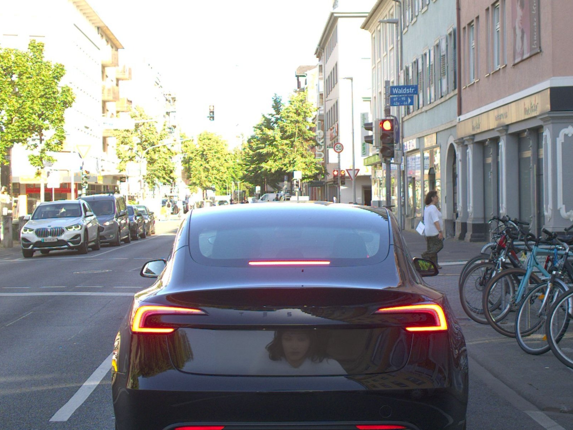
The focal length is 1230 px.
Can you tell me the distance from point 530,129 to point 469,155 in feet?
27.5

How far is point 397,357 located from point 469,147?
34.3 meters

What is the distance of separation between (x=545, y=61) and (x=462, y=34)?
13110 millimetres

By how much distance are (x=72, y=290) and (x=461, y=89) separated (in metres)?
24.7

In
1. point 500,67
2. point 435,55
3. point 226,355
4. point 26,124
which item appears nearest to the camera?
point 226,355

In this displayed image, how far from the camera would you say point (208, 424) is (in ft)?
18.9

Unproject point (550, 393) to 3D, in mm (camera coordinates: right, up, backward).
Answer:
(1987, -1334, -9238)

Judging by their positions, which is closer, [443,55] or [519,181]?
[519,181]

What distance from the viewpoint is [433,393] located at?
5701 millimetres

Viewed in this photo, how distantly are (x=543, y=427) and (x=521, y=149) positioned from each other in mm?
24966

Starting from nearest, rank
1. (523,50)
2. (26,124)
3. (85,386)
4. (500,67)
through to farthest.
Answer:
1. (85,386)
2. (523,50)
3. (500,67)
4. (26,124)

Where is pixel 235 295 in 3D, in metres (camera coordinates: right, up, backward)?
(-0.24, -0.38, -5.78)

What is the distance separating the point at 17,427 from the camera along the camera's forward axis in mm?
8081

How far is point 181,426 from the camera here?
18.8 ft

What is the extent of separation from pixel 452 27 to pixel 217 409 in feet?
129

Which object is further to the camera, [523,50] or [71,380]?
[523,50]

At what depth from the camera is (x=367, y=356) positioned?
558 cm

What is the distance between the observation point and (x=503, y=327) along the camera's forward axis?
40.5ft

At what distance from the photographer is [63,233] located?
34462mm

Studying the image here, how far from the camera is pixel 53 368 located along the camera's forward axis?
432 inches

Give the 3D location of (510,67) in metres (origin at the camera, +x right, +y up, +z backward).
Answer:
(6.17, 4.02, -33.71)

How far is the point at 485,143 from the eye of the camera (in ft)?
122
